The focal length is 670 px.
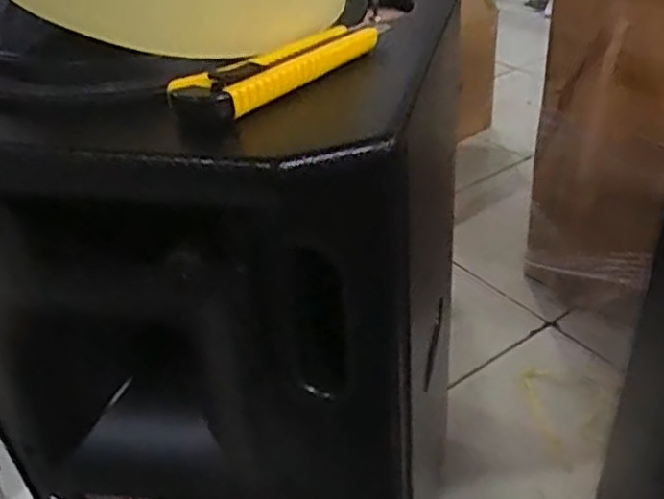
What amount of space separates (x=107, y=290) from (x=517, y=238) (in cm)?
90.3

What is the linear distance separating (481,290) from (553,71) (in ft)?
1.186

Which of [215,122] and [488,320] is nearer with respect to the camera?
[215,122]

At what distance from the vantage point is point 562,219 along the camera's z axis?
105.2cm

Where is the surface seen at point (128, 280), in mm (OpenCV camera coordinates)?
(-127, 19, 415)

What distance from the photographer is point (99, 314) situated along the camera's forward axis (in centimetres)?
43.6

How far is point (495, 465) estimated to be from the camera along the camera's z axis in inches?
33.93

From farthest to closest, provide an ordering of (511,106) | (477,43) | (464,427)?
(511,106), (477,43), (464,427)

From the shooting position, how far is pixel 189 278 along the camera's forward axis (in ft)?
1.348

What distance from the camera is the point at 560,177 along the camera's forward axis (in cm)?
101.2

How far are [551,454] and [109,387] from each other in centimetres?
62.7

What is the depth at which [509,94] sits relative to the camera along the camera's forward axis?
1.833 m

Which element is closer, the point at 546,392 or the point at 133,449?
the point at 133,449

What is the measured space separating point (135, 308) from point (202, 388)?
0.255 feet

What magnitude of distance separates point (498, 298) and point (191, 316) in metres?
0.763

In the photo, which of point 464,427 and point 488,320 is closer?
point 464,427

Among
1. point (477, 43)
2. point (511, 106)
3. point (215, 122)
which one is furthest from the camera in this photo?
point (511, 106)

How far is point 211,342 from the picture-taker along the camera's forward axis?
0.446m

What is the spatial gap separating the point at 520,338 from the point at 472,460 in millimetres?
265

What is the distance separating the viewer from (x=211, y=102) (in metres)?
0.343

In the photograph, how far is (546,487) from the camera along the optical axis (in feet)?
2.753

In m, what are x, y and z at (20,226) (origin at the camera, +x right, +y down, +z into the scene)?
(-0.186, -0.013, 0.400)

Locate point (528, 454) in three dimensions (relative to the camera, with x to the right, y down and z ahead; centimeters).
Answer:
(25.7, 26.9, 87.7)
